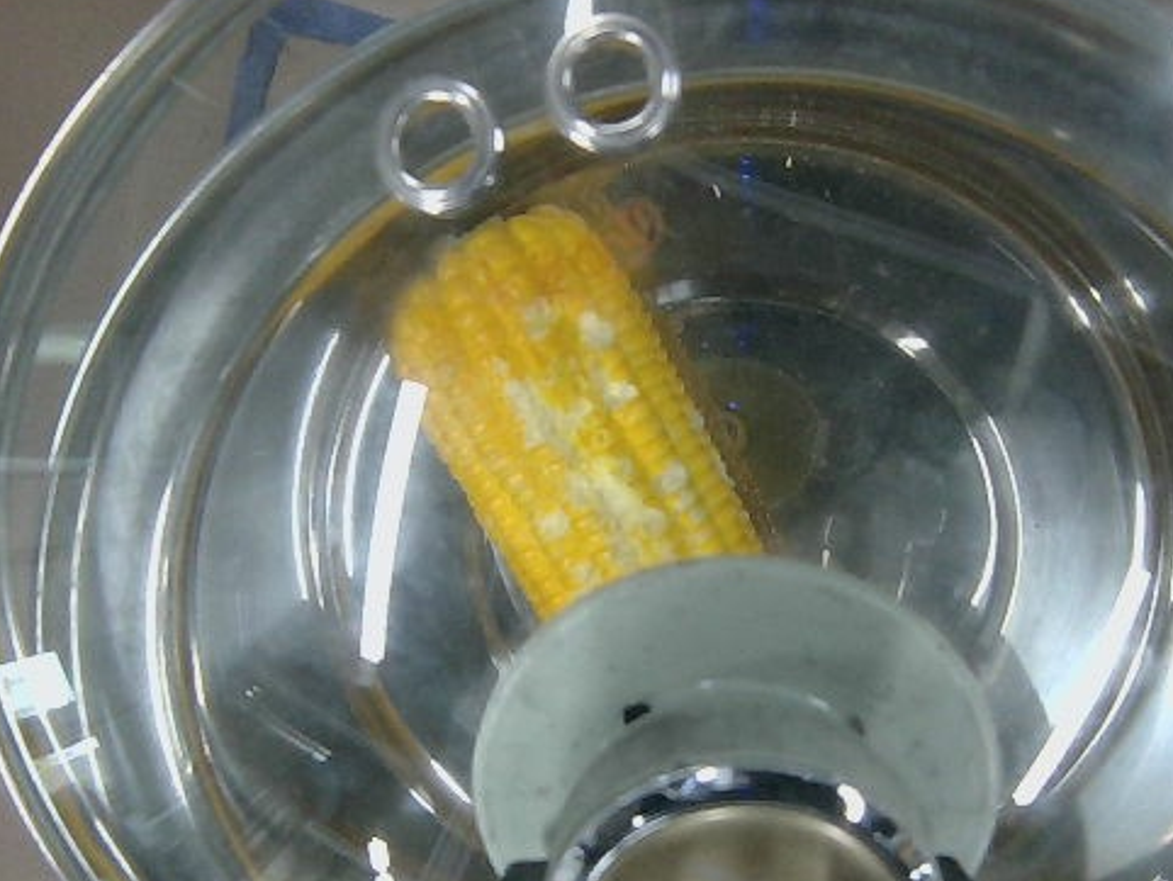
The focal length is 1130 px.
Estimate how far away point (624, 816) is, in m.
0.13
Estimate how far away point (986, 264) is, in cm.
24.4
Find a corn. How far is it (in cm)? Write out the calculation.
Position in the image: (573, 453)
Endpoints: (453, 471), (673, 361)
Size in the image = sqrt((673 - 453)^2 + (471 - 361)^2) = 246 px
True size: about 4.8 cm
Depth = focal length * true size / size in the image = 1130 * 4.8 / 246 = 22.0 cm
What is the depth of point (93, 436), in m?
0.18
